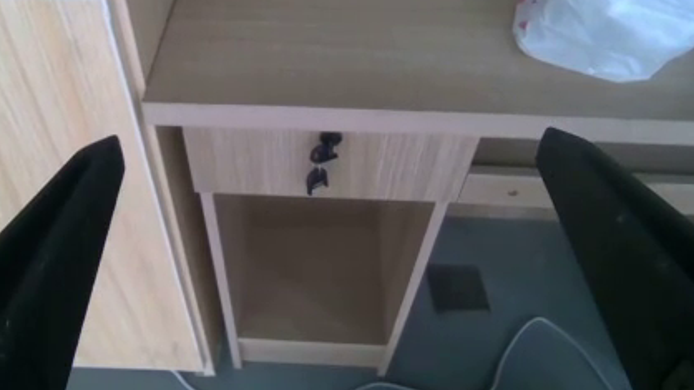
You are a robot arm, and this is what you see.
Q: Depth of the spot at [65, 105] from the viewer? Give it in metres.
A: 0.457 m.
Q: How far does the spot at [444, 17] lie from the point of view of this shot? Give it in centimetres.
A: That's 58.6 cm.
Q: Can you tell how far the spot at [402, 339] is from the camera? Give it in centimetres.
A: Depth: 108.7 cm.
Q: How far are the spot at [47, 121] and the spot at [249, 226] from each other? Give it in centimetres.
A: 60.1 cm or so.
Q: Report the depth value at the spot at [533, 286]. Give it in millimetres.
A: Roughly 1185 mm from the viewpoint.
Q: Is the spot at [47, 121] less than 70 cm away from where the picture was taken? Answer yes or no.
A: Yes.
